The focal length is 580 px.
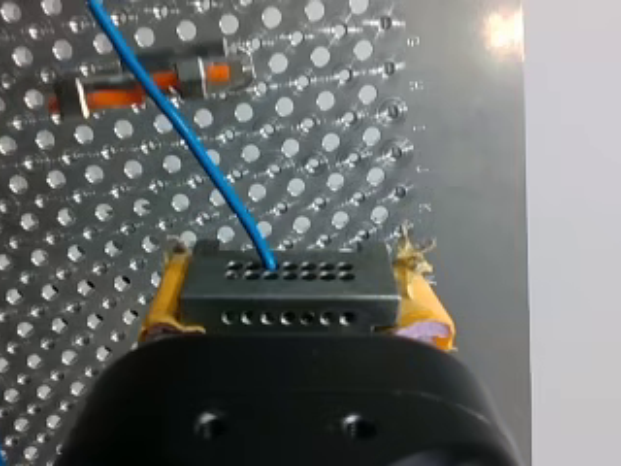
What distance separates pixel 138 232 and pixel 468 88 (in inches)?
7.06

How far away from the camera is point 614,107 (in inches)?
11.59

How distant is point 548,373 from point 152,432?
0.31 metres

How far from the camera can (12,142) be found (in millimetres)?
289

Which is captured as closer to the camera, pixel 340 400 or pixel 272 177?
pixel 340 400

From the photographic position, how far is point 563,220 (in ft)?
1.01

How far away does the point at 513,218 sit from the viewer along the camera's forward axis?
0.979ft

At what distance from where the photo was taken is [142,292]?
0.31 m

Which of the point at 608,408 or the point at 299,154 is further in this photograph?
the point at 608,408

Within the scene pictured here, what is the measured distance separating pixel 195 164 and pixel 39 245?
9.6 centimetres

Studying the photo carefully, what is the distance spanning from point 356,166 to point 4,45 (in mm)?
179

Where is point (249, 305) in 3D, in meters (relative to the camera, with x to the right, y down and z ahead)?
(-0.012, 0.015, 0.115)

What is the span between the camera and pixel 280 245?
303 mm

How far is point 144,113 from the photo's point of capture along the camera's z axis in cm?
28.4

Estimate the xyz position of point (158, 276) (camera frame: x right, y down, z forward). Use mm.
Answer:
(-82, 24, 311)

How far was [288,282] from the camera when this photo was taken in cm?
11.8

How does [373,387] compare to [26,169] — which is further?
[26,169]

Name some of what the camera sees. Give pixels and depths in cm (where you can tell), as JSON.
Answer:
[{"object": "connector", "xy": [282, 292], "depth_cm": 11.6}, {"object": "cable", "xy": [177, 125]}]
